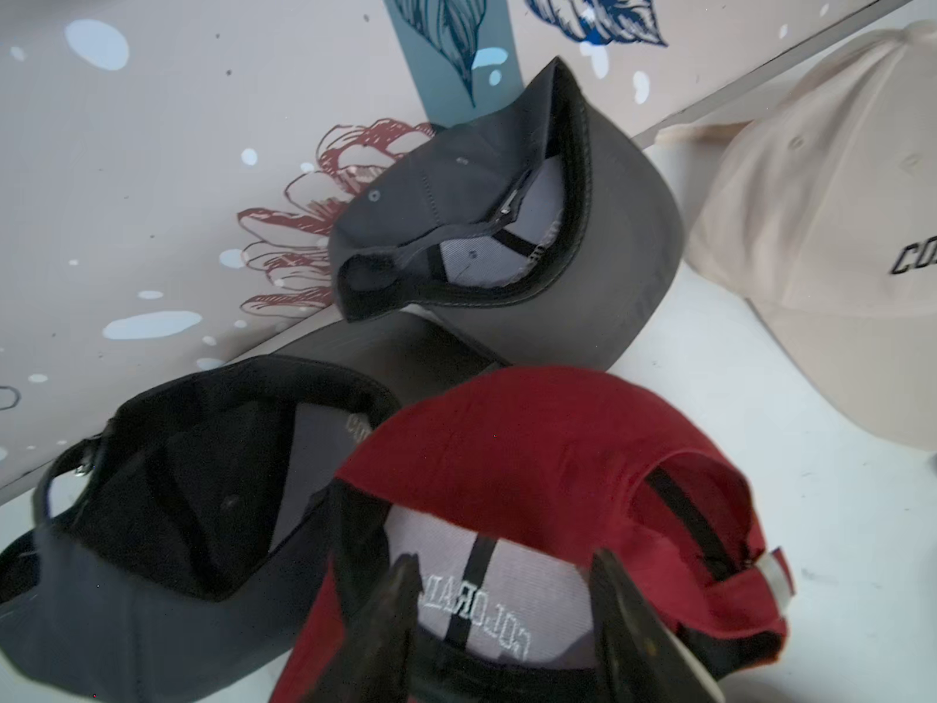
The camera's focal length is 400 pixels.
fingertip-to-black cap seen at (x=573, y=225) distance (inches) ... 9.7
TCP to the tan cap seen at (x=866, y=213) along tool axis (inches) ... 6.7
the tan cap seen at (x=866, y=213) vertical alignment error from the tool axis, hand camera (inches) ... up: 1.9
sideways alignment to the tan cap seen at (x=866, y=213) (inches) ... right: 8.3
